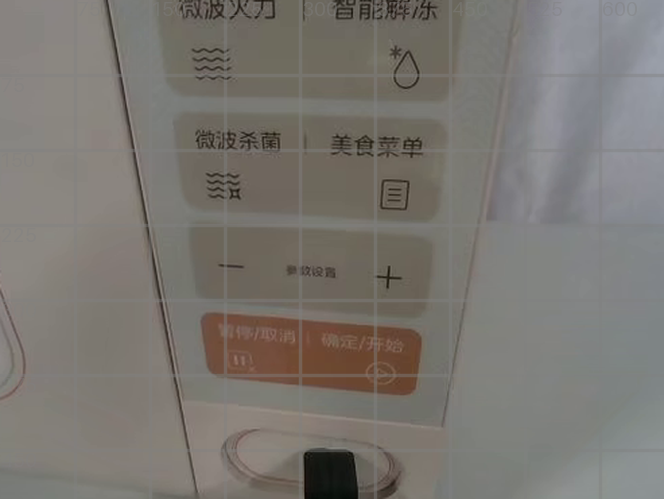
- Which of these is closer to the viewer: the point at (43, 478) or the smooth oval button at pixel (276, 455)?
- the smooth oval button at pixel (276, 455)
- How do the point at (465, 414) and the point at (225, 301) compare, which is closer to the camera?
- the point at (225, 301)
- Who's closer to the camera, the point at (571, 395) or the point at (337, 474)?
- the point at (337, 474)
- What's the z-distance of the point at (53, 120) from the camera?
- 11.8 cm
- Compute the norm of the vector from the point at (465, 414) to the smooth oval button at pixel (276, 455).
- 11.1 cm
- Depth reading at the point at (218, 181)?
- 12.0 cm
